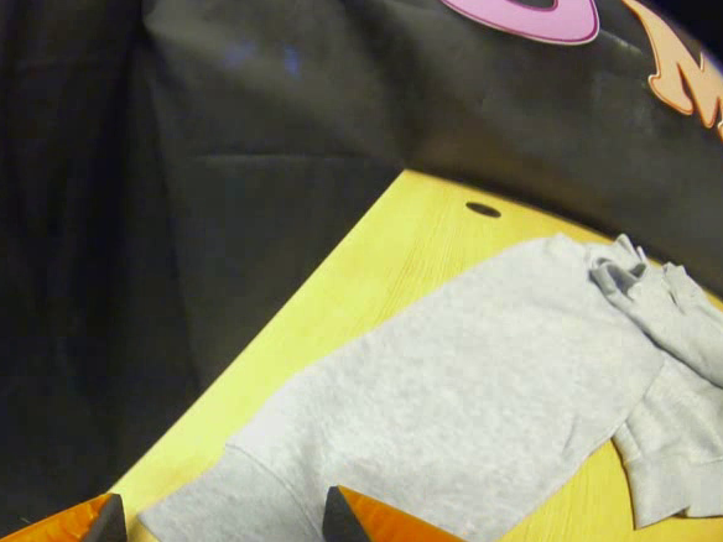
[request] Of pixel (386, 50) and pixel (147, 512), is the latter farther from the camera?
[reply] No.
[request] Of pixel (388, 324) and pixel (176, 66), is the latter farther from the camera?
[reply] Yes.
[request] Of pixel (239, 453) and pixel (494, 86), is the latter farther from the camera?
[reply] Yes.
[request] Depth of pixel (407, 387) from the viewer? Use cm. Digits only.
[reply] 21.5
